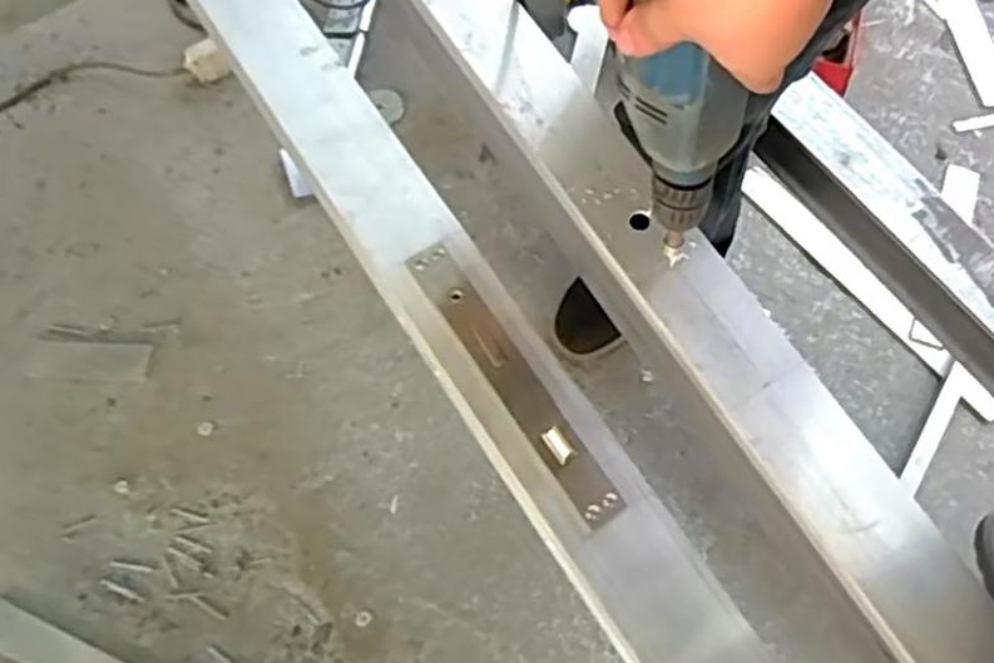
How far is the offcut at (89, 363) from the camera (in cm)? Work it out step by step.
Edges: (28, 358), (149, 363)
Actual size: about 16.5 cm
Apparent size = sqrt((149 - 28)^2 + (363 - 358)^2) = 121 px
Focal length: about 830 px
Depth = focal length * actual size / apparent size = 830 * 16.5 / 121 = 113.2 cm
